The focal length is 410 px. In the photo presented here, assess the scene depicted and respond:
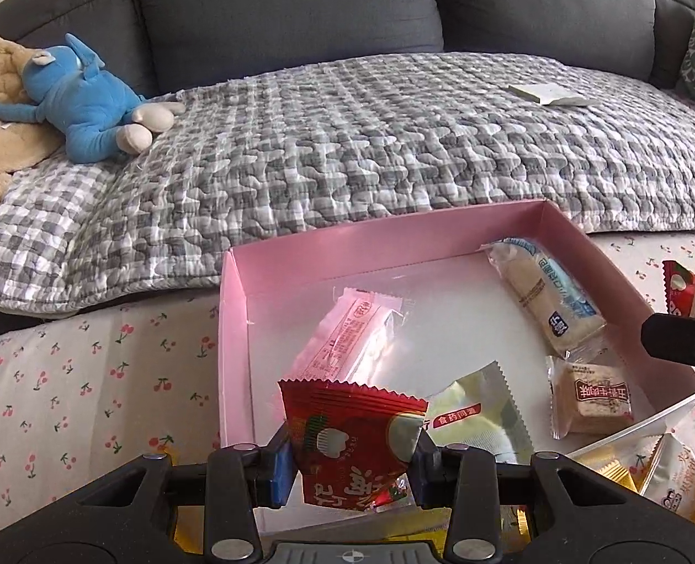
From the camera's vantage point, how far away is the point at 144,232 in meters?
0.322

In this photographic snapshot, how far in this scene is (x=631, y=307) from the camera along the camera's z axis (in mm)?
221

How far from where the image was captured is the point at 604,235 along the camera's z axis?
34.4 cm

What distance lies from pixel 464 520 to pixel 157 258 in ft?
1.011

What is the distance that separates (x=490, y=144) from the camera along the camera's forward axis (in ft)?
1.115

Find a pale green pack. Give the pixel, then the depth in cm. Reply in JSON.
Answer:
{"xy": [476, 424], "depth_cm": 19.5}

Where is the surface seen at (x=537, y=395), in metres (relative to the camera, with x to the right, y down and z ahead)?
(0.115, 0.066, 0.222)

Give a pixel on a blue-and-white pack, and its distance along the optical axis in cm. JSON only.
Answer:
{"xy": [547, 296], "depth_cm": 25.3}

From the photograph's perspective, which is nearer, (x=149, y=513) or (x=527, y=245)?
(x=149, y=513)

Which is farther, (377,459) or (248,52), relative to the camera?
(248,52)

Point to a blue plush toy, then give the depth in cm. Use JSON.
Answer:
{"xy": [84, 97], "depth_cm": 47.6}

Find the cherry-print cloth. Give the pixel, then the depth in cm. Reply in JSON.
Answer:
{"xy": [51, 391], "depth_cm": 25.3}

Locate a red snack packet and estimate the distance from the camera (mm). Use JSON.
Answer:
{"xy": [349, 446], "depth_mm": 115}

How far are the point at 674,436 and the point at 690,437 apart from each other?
0.014 metres

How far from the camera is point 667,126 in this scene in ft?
1.304

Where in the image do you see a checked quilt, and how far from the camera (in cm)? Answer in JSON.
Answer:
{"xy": [382, 130], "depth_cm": 37.1}

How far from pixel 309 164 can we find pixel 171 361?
7.64 inches

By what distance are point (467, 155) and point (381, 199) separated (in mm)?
89

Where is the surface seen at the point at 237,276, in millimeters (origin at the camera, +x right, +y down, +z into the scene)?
(-78, -5, 287)

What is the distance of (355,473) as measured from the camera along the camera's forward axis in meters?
0.116

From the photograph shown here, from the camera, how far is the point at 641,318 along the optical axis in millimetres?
212

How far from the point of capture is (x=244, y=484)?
0.077 metres

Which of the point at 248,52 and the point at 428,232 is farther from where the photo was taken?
the point at 248,52
